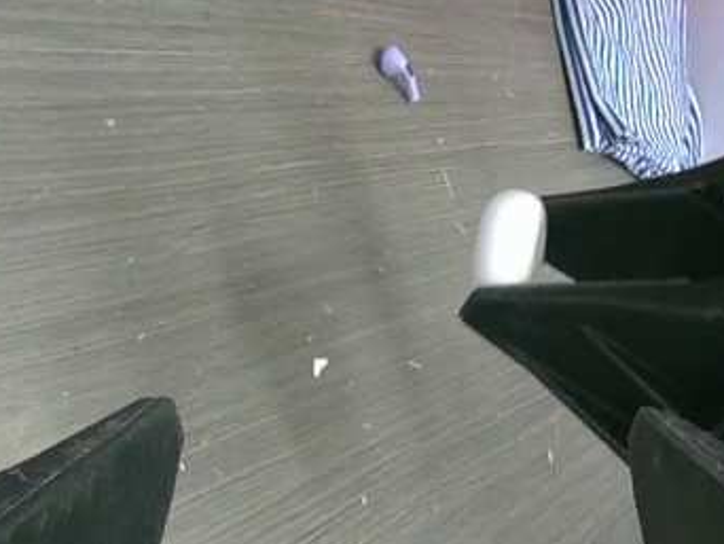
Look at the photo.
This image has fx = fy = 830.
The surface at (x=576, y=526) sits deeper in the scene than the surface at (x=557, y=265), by 17.7 centimetres.
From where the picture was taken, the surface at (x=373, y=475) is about 37.2 centimetres away.
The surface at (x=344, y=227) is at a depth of 39.8 centimetres.
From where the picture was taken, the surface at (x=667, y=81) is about 70.0 centimetres away.
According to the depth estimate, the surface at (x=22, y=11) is 30.4 centimetres from the camera.
